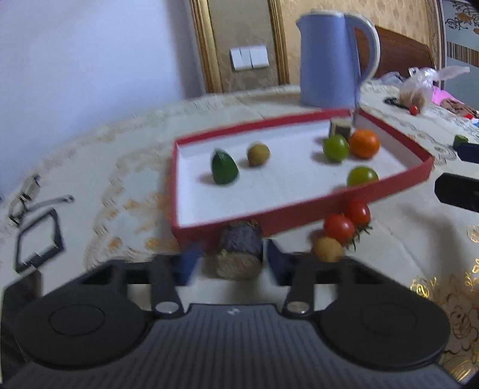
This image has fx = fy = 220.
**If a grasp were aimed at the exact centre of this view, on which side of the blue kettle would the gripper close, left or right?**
left

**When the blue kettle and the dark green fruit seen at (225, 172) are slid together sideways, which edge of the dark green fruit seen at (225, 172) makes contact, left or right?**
right

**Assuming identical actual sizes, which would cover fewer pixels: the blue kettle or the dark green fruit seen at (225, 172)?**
the blue kettle

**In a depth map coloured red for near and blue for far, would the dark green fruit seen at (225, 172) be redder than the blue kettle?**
yes

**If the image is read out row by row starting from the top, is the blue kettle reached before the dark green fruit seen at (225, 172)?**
yes

